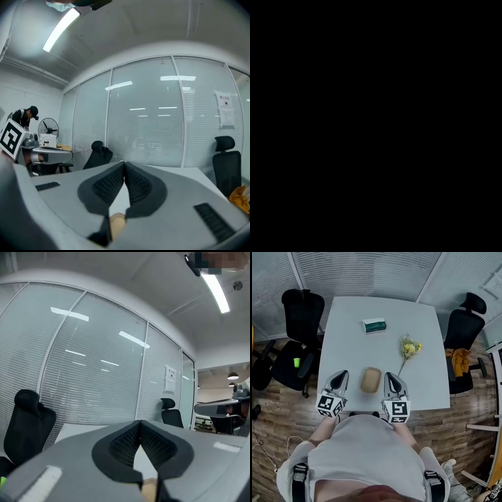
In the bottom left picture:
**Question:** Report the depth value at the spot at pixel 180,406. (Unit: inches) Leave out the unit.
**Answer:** 59.6

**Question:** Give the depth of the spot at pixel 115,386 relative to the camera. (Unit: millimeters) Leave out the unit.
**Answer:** 962

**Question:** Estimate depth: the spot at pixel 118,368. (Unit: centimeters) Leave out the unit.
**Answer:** 100.0

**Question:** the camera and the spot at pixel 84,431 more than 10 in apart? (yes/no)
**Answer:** Yes

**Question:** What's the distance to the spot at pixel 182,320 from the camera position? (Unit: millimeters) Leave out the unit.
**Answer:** 1894

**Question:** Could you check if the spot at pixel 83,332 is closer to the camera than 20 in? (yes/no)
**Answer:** No

